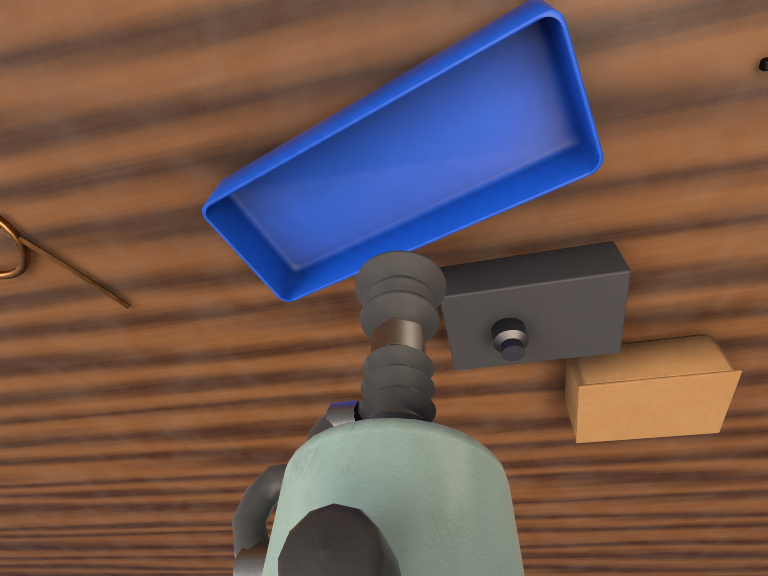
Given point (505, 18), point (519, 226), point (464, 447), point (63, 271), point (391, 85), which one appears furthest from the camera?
point (63, 271)

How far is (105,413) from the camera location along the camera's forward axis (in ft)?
1.832

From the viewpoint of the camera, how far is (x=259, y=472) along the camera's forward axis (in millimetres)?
633

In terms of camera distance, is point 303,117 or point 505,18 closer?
point 505,18

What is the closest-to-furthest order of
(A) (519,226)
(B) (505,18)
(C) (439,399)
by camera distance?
(B) (505,18)
(A) (519,226)
(C) (439,399)

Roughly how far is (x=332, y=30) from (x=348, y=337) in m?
0.267

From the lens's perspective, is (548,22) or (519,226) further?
(519,226)

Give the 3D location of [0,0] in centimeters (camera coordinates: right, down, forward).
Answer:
(-23.1, -17.3, 27.4)

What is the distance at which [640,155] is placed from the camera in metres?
0.314

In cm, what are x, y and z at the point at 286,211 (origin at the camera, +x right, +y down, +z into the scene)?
(-7.6, -6.0, 35.5)

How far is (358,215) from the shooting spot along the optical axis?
1.161ft

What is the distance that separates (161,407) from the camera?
21.39 inches

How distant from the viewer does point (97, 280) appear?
417 mm

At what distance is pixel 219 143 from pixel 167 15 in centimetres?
8.0

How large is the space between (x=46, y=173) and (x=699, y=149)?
0.475 metres

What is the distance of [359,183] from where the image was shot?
0.336 metres

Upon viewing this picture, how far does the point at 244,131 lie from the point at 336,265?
118 millimetres

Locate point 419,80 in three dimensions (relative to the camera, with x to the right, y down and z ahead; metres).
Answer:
(0.020, -0.116, 0.253)

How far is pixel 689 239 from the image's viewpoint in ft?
1.163

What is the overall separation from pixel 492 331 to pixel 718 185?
0.191m

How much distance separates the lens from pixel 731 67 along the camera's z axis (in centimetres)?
27.6

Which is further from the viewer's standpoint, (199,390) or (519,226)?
(199,390)

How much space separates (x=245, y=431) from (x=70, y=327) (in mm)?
227
